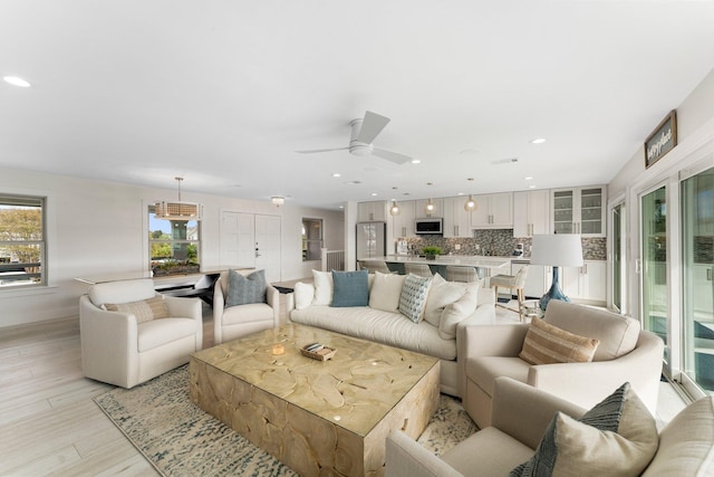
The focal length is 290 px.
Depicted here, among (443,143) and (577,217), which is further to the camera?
(577,217)

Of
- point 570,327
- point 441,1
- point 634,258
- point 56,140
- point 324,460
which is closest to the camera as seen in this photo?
point 441,1

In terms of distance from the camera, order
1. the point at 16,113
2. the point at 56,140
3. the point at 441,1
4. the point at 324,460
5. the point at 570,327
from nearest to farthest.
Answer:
the point at 441,1 → the point at 324,460 → the point at 570,327 → the point at 16,113 → the point at 56,140

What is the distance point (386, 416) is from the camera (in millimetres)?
1542

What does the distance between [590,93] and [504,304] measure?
14.9 ft

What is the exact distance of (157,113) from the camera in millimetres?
2396

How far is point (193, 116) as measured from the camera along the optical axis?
2465 millimetres

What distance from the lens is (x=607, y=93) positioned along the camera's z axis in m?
2.05

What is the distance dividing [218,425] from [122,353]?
114cm

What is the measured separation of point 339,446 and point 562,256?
97.2 inches

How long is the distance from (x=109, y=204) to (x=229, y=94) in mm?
4819

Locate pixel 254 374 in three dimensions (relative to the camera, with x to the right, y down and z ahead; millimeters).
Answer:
(-697, 929, 2002)

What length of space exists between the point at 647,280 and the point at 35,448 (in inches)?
226

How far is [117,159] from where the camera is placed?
373cm

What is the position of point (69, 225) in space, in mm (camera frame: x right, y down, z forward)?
(-4760, -222, 4859)

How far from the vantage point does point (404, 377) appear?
1.95 meters

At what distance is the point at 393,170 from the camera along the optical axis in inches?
174

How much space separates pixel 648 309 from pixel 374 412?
3816mm

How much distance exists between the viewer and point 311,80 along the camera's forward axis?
6.24ft

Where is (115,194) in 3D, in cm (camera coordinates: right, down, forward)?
(-443, -80, 538)

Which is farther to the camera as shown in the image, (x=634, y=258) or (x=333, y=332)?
(x=634, y=258)

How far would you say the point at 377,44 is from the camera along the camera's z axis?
1.55m

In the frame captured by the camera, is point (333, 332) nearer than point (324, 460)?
No
